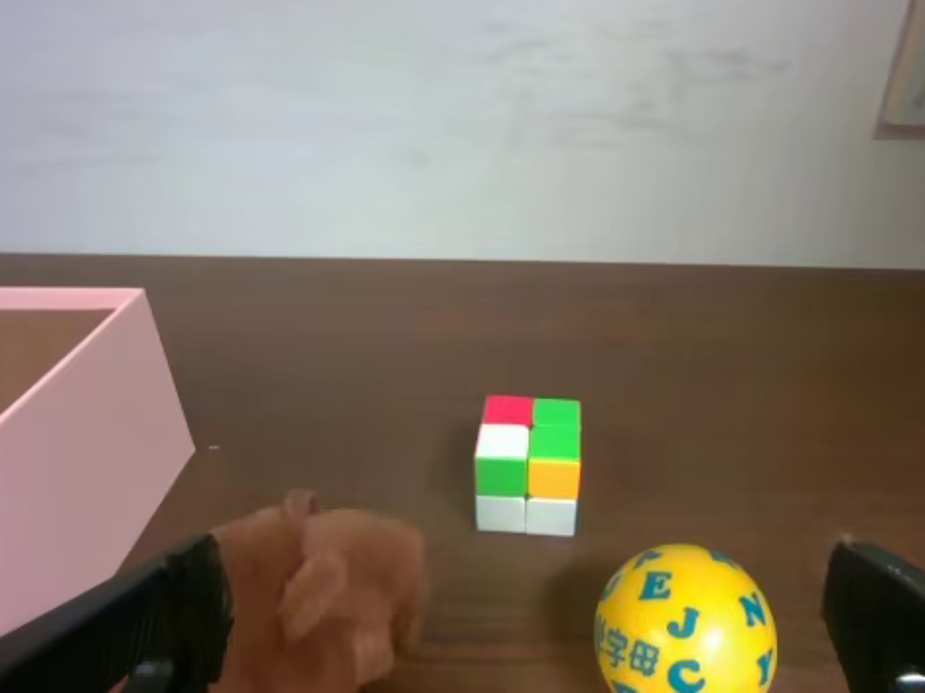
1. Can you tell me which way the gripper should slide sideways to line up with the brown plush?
left
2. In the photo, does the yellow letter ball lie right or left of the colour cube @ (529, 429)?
right
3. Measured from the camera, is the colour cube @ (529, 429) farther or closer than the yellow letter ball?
farther
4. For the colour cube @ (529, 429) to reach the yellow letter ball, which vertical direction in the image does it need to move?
down
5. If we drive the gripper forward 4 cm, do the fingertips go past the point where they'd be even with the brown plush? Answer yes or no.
no
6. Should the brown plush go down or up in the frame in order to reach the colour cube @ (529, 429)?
up
